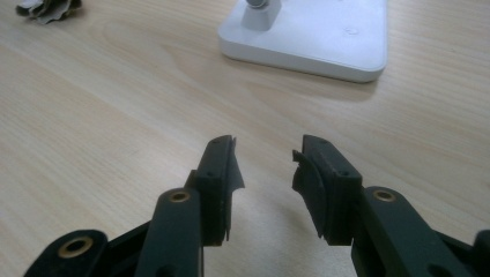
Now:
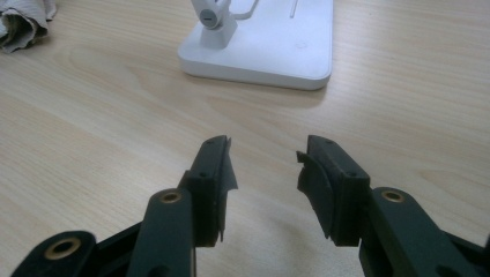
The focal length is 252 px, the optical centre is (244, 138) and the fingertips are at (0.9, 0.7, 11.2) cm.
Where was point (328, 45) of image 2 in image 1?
[382, 33]
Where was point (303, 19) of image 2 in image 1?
[354, 2]
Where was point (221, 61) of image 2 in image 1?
[263, 45]
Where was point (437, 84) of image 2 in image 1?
out of view
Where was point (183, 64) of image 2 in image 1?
[222, 45]
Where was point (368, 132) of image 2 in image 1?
[424, 133]
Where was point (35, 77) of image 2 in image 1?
[69, 51]
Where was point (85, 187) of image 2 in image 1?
[121, 171]
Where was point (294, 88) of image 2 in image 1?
[342, 79]
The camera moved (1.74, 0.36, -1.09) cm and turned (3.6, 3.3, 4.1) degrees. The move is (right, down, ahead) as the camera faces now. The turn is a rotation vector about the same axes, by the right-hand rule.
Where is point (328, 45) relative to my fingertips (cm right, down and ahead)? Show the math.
Same point in image 1: (382, 33)
Lens distortion: small
Without the rotation = (382, 33) rotated by (-3.6, -3.3, -4.1) degrees = (354, 45)
Disparity in x = 354 − 328 = 26 px
Pixels from centre = 354 − 244 = 110 px
Depth = (focal length × move right − pixels from centre × move ahead) ÷ disparity = (252 × 1.74 − 110 × (-1.09)) ÷ 26 = (438.48 − (-119.9)) ÷ 26 = 558.38 ÷ 26 = 21.5 cm
Right of the camera = (x − centre x) × depth ÷ focal length = (328 − 244) × 21.5 ÷ 252 = 7.2 cm
Down from the camera = (y − centre y) × depth ÷ focal length = (45 − 138) × 21.5 ÷ 252 = -7.9 cm
From the fingertips = (right, down, depth) − fingertips = (7.2, -7.9, 21.5) − (0.9, 0.7, 11.2) = (6.3, -8.6, 10.3) cm
Is that point where the fingertips would close? no
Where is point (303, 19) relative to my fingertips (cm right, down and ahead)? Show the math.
Same point in image 1: (354, 2)
Lens distortion: small
Without the rotation = (354, 2) rotated by (-3.6, -3.3, -4.1) degrees = (325, 18)
Disparity in x = 325 − 303 = 22 px
Pixels from centre = 325 − 244 = 81 px
Depth = (focal length × move right − pixels from centre × move ahead) ÷ disparity = (252 × 1.74 − 81 × (-1.09)) ÷ 22 = (438.48 − (-88.29)) ÷ 22 = 526.77 ÷ 22 = 23.9 cm
Right of the camera = (x − centre x) × depth ÷ focal length = (303 − 244) × 23.9 ÷ 252 = 5.6 cm
Down from the camera = (y − centre y) × depth ÷ focal length = (19 − 138) × 23.9 ÷ 252 = -11.3 cm
From the fingertips = (right, down, depth) − fingertips = (5.6, -11.3, 23.9) − (0.9, 0.7, 11.2) = (4.7, -12.0, 12.7) cm
Is that point where the fingertips would close? no
